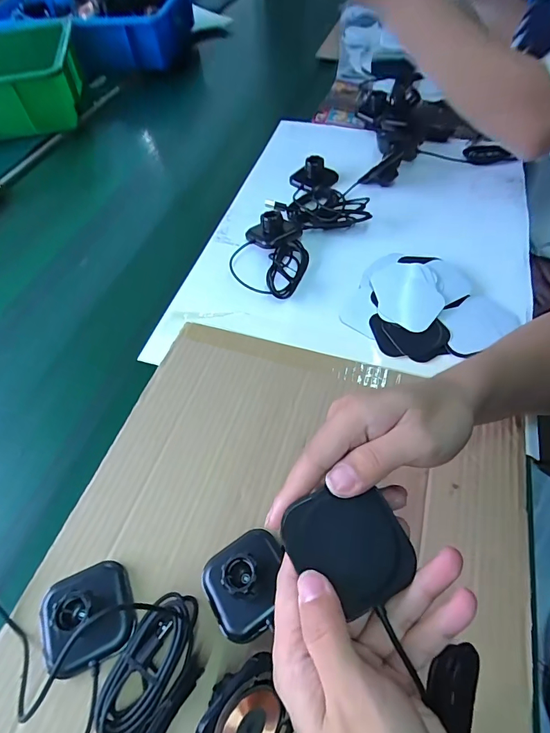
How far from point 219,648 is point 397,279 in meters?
0.374

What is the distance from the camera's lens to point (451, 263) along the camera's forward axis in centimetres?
45.8

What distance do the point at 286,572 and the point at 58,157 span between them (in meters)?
0.866

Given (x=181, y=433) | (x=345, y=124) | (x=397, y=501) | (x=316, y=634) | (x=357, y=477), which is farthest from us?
(x=345, y=124)

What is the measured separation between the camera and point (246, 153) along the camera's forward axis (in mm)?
1153

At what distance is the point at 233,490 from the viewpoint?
339 millimetres

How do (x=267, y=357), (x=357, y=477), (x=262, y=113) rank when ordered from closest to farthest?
1. (x=357, y=477)
2. (x=267, y=357)
3. (x=262, y=113)

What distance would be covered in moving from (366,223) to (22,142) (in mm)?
619

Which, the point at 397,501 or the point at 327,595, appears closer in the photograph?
the point at 327,595

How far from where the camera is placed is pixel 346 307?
44.5 cm

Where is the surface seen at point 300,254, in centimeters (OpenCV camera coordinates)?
(3.0, -13.4, 48.4)

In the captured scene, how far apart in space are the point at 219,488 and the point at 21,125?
0.729 meters

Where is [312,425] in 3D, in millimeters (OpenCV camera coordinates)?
(34, 53, 362)

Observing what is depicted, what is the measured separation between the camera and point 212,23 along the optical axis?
1065 millimetres

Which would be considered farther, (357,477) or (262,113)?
(262,113)

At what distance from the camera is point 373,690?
0.160 m

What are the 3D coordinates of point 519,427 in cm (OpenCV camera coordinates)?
(21.2, 5.3, 34.9)

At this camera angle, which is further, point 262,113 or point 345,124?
point 262,113

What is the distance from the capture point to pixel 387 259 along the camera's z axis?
468mm

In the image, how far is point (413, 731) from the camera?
0.154 m

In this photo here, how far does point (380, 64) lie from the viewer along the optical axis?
779 millimetres

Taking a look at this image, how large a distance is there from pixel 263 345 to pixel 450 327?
192mm

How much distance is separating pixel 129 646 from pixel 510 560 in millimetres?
270
